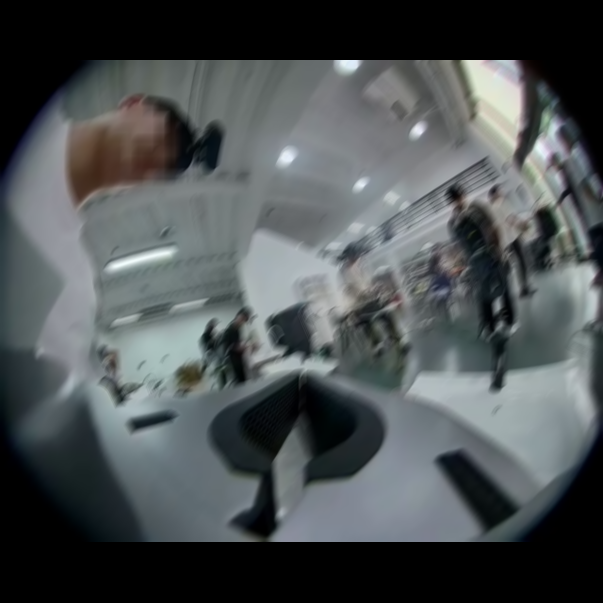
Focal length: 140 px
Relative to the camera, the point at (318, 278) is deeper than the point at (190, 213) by 2.52 m.
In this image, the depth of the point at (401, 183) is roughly 4.01 m.
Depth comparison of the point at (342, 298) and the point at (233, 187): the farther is the point at (342, 298).
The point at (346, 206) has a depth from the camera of 6.03 m.
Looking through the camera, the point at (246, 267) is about 2.68 m away.
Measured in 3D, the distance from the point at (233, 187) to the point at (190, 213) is 0.76 m.
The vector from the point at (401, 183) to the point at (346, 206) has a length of 2.72 m.
